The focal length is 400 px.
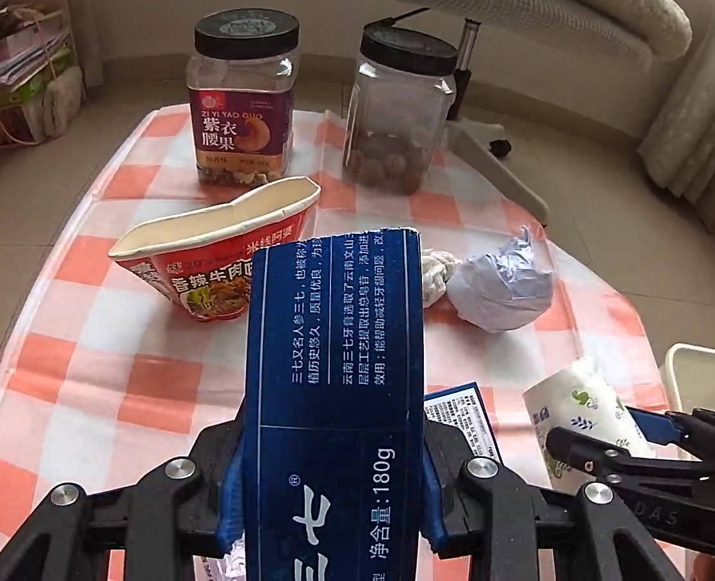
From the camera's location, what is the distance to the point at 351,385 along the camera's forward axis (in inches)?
3.40

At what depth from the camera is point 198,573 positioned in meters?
0.18

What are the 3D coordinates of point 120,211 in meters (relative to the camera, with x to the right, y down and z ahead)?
(-0.240, -0.082, 0.347)

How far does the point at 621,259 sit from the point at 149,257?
3.420 feet

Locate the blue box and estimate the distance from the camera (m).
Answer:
[333,386], 0.087 m

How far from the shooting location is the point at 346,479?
0.265 feet

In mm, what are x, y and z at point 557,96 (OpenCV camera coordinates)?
(724, -688, 1169)

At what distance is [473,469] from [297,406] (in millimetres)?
42

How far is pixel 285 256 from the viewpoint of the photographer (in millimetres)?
97

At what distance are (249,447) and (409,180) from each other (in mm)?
375

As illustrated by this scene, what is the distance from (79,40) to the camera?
31.28 inches

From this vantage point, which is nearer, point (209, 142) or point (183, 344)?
point (183, 344)

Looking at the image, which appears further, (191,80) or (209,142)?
(209,142)

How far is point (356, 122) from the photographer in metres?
0.36

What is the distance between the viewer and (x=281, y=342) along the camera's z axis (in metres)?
0.09

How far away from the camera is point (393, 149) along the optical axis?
0.38 metres

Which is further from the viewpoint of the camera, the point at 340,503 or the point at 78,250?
the point at 78,250

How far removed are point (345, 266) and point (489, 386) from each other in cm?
24.6
